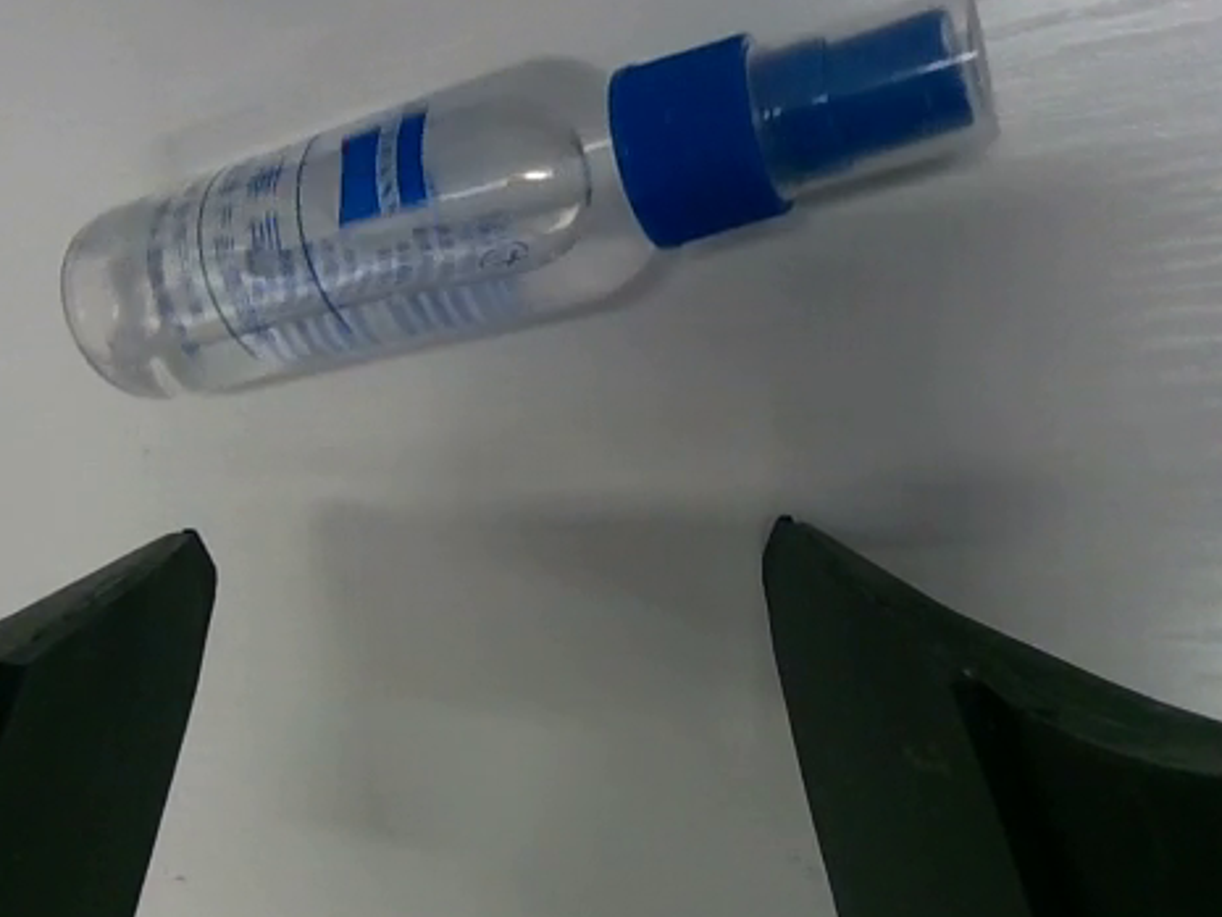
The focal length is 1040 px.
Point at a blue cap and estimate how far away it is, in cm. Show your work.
Position in the image: (718, 130)
Endpoints: (618, 166), (966, 65)
Size in the image = sqrt((966 - 618)^2 + (166 - 65)^2) = 362 px
Actual size: about 4.1 cm
Distance from the camera = focal length * actual size / size in the image = 1040 * 4.1 / 362 = 11.8 cm
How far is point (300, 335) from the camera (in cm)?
16.2
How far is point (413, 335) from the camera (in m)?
0.16
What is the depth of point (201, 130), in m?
0.18
